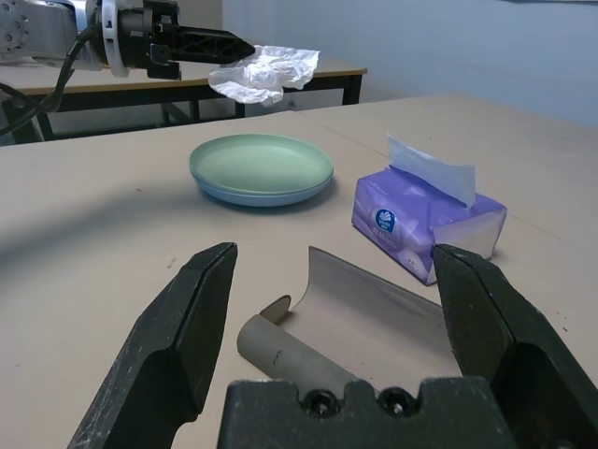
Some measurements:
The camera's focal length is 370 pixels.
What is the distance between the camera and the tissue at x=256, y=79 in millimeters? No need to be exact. 335 mm
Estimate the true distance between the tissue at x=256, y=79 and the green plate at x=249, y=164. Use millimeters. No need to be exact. 195 mm
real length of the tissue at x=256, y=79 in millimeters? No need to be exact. 89 mm
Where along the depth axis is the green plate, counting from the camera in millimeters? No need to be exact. 522 mm
